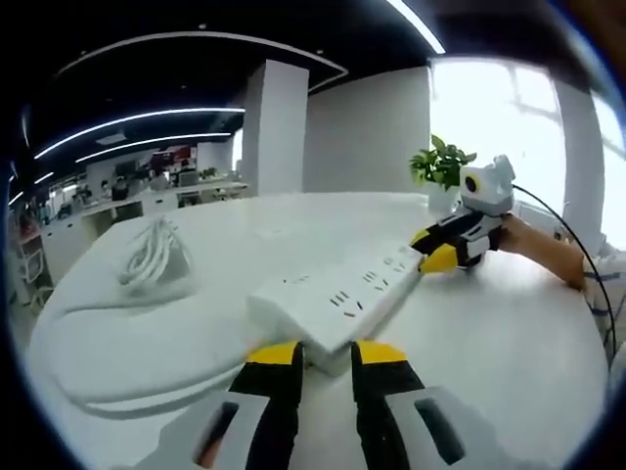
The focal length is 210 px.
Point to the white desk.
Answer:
[510,343]

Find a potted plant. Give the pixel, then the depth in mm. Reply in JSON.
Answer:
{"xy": [442, 166], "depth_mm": 760}

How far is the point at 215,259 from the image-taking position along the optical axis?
0.252 m

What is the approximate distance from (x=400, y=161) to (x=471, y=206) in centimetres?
246.2

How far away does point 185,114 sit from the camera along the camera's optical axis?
9.984 ft

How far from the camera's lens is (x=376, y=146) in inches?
100.28

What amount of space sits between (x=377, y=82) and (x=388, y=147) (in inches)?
41.79

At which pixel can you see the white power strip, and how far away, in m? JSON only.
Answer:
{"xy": [337, 306], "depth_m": 0.126}

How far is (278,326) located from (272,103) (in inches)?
111.29

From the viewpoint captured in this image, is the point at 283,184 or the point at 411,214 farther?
the point at 283,184

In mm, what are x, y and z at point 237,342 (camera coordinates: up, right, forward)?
(-68, -59, 124)

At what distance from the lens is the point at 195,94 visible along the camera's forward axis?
8.394 feet

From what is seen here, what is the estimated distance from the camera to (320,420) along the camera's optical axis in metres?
0.076

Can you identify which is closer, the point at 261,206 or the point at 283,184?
the point at 261,206

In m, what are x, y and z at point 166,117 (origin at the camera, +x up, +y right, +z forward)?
(2.788, -3.407, 2.892)

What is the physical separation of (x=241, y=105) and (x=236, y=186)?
2.281m

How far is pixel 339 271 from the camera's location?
16.3 cm

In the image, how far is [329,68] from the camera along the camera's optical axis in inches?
89.16

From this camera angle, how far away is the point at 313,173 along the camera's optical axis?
3601 millimetres

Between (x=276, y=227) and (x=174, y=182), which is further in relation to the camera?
(x=174, y=182)
